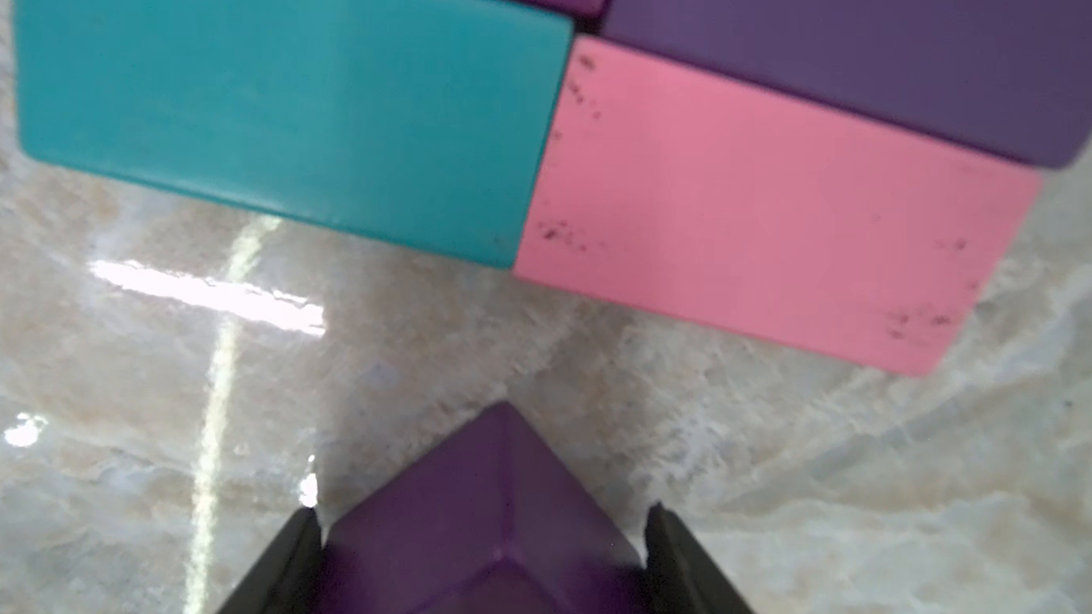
Estimate the matt pink block's real width, not how big it looks in the image. 3 cm
Tell me how long the matt pink block is, end to end. 6 cm
